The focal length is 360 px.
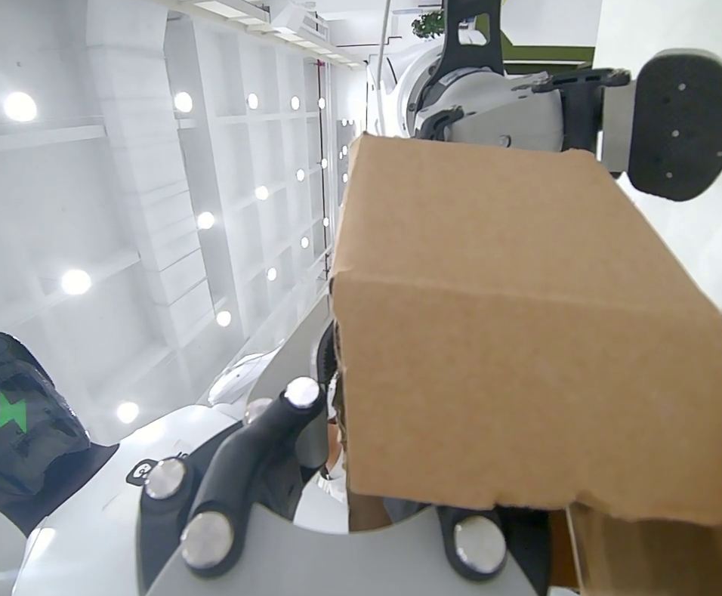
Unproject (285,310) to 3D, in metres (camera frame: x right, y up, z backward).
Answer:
(-1.351, -0.177, -6.511)

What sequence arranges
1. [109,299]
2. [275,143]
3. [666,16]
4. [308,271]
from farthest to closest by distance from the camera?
[308,271] → [275,143] → [109,299] → [666,16]

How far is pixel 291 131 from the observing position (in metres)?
6.13

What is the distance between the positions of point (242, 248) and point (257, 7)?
10.335 ft

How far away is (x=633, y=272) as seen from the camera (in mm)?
69

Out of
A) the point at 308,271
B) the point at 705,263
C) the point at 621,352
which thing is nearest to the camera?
the point at 621,352

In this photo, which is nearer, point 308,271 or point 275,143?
point 275,143

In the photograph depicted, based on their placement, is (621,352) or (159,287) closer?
(621,352)

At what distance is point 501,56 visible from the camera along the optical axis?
0.21 m

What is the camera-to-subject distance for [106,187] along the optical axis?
12.785ft

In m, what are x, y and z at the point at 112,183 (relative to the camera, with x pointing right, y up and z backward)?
(-2.815, 1.309, -3.943)

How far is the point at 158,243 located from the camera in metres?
4.32

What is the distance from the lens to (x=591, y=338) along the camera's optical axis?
0.202 feet

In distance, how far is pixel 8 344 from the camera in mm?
453

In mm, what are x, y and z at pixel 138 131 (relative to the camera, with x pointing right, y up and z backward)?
(-2511, 1890, -3898)

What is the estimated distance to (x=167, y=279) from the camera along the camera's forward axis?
4485 millimetres

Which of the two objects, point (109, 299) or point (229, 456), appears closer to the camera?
point (229, 456)

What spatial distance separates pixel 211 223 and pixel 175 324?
1444mm

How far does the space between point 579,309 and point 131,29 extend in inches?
203.74

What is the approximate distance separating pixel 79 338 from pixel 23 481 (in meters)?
4.39

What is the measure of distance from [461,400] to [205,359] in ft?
18.33

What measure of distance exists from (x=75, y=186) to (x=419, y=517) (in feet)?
15.74

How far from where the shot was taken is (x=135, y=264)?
14.212ft
